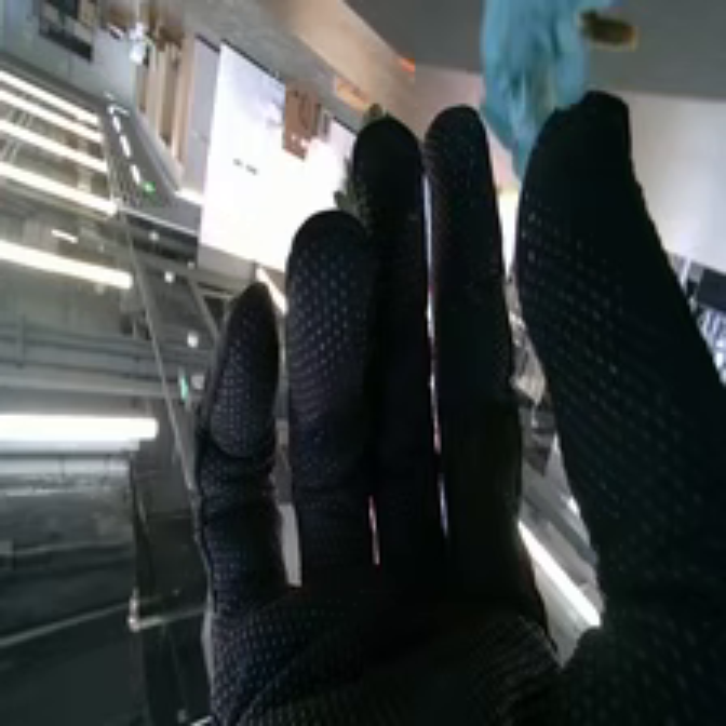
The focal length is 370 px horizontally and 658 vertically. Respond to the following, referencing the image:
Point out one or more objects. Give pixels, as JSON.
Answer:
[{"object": "blue flower", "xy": [523, 69]}]

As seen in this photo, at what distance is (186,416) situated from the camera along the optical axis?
347.6cm

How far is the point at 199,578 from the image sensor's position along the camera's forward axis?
102.09 inches
